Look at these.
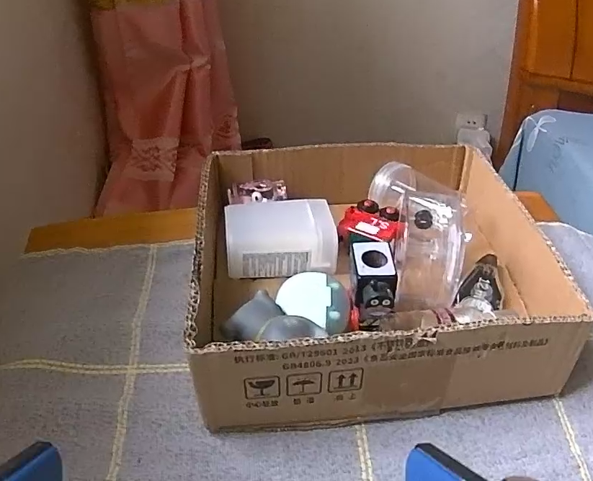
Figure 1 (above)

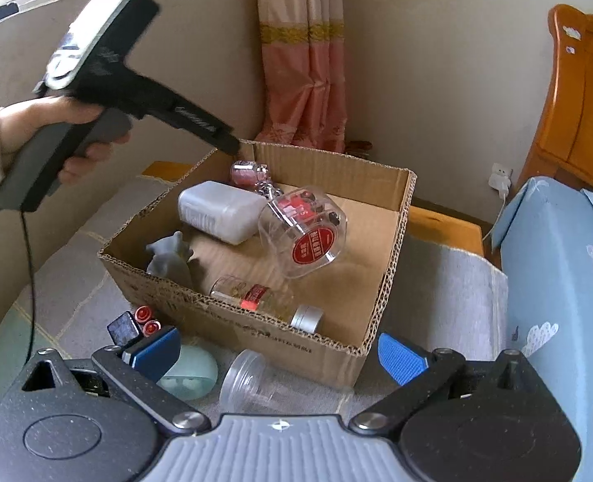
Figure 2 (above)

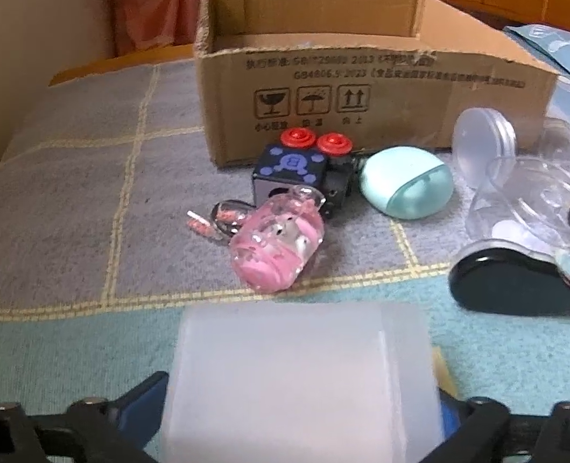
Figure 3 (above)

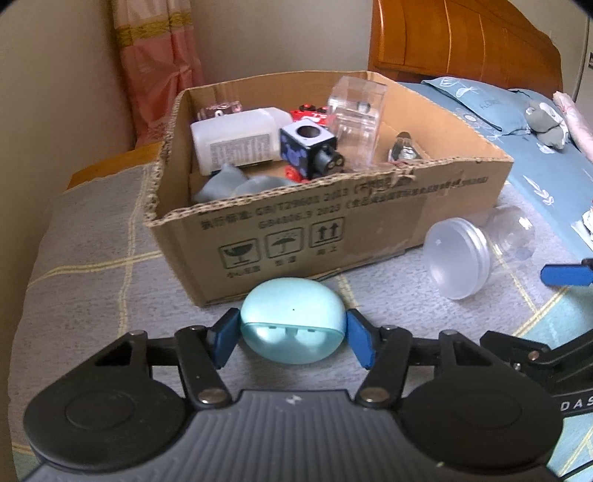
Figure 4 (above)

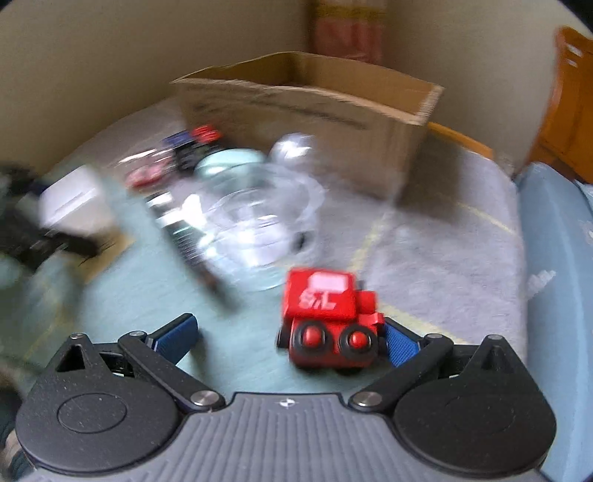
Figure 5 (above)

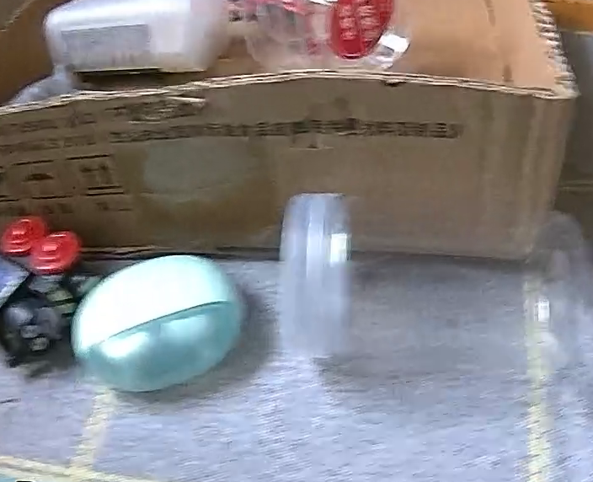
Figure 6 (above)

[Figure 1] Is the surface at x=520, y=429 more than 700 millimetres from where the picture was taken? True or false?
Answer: false
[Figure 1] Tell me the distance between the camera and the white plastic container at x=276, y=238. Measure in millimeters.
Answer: 392
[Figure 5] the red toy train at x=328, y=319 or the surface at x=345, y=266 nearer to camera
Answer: red toy train at x=328, y=319
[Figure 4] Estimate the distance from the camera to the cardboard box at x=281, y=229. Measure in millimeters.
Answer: 137
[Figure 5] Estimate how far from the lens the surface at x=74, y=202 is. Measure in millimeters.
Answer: 167
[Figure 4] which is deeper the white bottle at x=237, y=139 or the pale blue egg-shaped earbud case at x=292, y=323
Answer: white bottle
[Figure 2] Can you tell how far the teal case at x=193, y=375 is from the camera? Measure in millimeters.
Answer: 225
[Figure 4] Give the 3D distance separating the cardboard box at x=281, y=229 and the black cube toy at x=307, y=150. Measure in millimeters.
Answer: 70
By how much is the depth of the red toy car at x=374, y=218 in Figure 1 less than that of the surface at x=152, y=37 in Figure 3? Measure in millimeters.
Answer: 363
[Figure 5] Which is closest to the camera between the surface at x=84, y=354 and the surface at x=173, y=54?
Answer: surface at x=84, y=354
